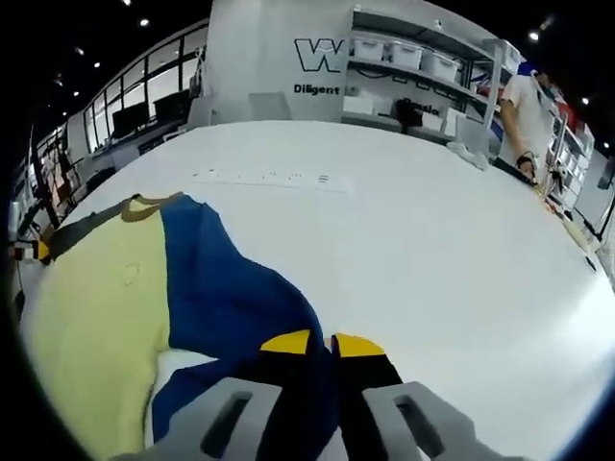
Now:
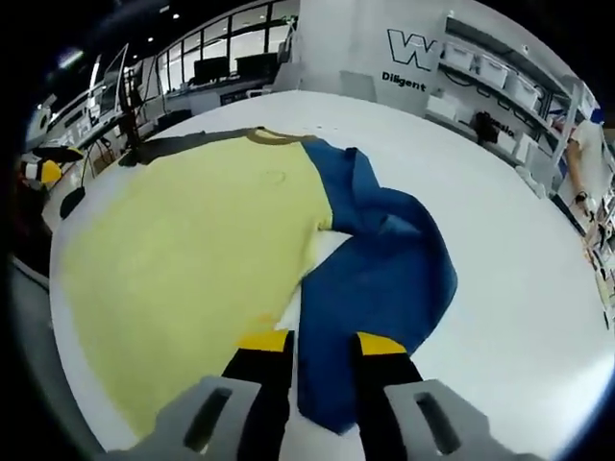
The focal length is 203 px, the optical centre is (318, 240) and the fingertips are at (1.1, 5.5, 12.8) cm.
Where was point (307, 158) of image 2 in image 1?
[161, 234]
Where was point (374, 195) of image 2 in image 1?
[221, 275]
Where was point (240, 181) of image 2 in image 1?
[104, 285]
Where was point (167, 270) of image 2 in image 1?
out of view
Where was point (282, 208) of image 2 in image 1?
[129, 323]
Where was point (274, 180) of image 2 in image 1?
[129, 277]
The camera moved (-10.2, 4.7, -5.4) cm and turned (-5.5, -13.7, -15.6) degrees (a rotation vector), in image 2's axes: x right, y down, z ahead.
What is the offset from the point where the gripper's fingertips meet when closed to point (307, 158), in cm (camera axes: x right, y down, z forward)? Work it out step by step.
In image 1: (161, 234)
Lens distortion: too large to triangulate
Depth by eye ≈ 26.6 cm
Right of the camera ≈ -1.6 cm
Down from the camera ≈ -11.3 cm
Offset = (right, down, depth) - fingertips = (-1.6, -11.3, 26.6) - (1.1, 5.5, 12.8) = (-2.7, -16.8, 13.8) cm
Would the fingertips close on that exact spot? no
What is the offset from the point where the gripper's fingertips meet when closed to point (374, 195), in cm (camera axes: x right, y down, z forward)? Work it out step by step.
In image 1: (221, 275)
Lens distortion: too large to triangulate
Depth by eye ≈ 20.4 cm
Right of the camera ≈ 5.9 cm
Down from the camera ≈ -4.7 cm
Offset = (right, down, depth) - fingertips = (5.9, -4.7, 20.4) - (1.1, 5.5, 12.8) = (4.8, -10.2, 7.6) cm
Would the fingertips close on that exact spot? no
